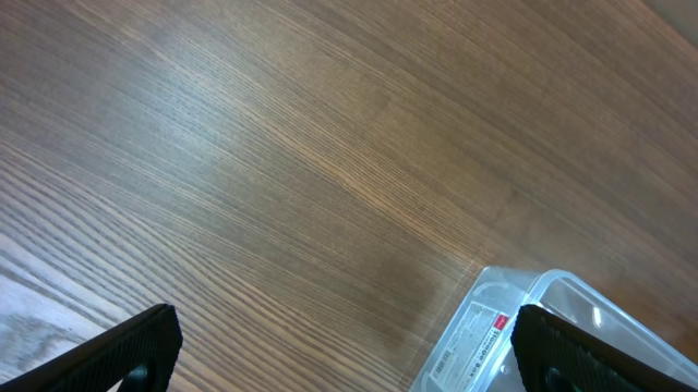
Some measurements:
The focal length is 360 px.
### Estimate the distance from the camera to point 203,309. Roughly is fine.
310 mm

### Q: distance between point 614,255 and point 597,59? Roughly is fine.
223 mm

### Is point 101,322 less than 700 mm away from where the picture was taken?
yep

### what is distance of point 597,59 to the camera
Roughly is fine.
397 mm

### How far would I have to move to get from point 203,309 to point 490,43 in a straight line? Roughly is fine.
387 mm

### Point 490,43 closer than 200 mm to the lens?
nope

### what is distance of point 526,345 to the camera
Roughly is fine.
89 mm

### is the camera less than 900 mm away from point 517,150
yep

